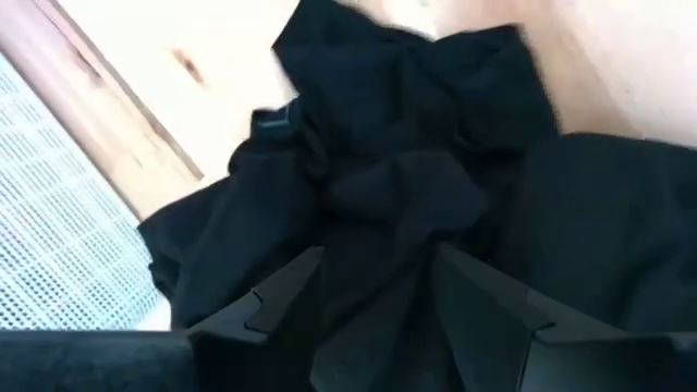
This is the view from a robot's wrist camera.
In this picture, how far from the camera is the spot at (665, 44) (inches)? 5.9 in
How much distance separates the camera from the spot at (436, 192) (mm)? 146 mm
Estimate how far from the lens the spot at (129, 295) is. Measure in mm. 271 mm
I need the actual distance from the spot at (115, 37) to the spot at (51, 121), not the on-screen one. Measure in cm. 10.4 cm
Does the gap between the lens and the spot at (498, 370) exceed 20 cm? no
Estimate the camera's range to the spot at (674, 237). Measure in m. 0.138 m
